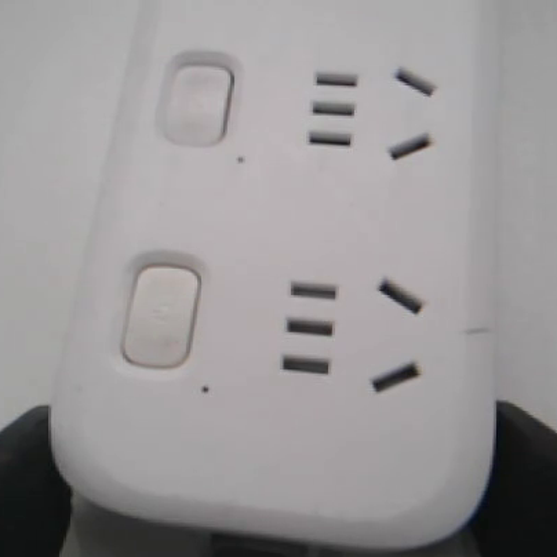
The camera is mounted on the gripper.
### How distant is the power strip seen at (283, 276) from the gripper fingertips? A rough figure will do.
4 cm

